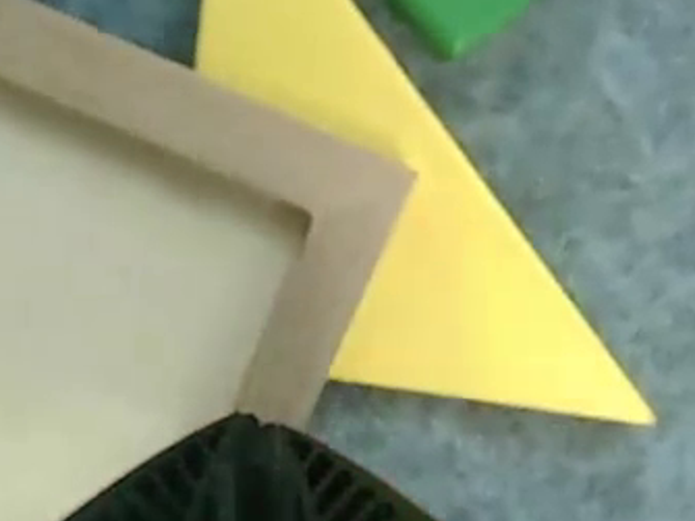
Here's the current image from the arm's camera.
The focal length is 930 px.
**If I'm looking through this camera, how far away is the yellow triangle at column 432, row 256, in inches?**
4.9

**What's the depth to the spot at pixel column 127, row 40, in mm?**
130

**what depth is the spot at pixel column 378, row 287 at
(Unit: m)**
0.126

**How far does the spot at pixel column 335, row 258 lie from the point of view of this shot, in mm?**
122

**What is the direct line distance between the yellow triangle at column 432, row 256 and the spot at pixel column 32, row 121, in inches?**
2.3

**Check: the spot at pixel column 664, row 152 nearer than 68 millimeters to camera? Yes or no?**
no

